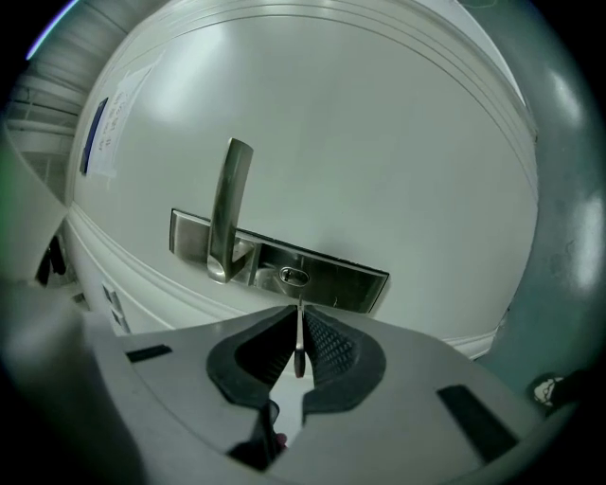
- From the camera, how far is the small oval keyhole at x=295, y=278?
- 17.8cm.
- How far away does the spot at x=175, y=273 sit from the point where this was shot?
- 19.3cm.
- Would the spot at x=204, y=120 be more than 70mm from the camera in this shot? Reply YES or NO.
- YES.
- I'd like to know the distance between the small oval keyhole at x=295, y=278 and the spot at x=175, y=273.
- 21.0cm.
